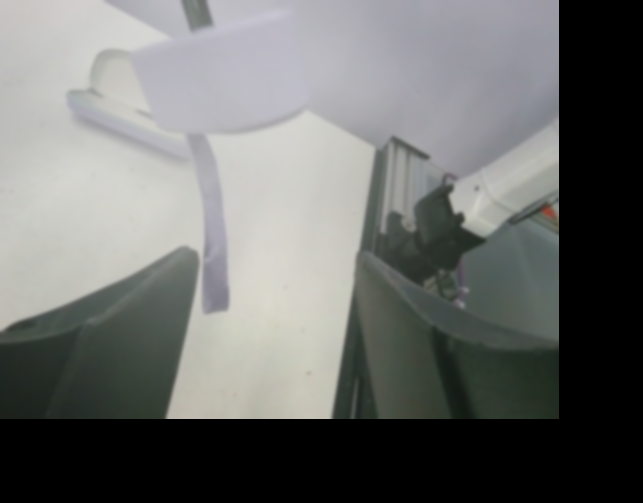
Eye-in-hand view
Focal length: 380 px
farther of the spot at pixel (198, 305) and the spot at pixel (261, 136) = the spot at pixel (261, 136)
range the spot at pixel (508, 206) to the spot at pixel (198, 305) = 372 mm
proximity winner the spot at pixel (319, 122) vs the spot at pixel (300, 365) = the spot at pixel (300, 365)
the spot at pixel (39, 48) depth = 555 mm
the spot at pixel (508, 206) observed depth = 426 mm
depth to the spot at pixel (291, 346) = 440 mm
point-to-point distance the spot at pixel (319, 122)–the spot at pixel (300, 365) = 453 mm
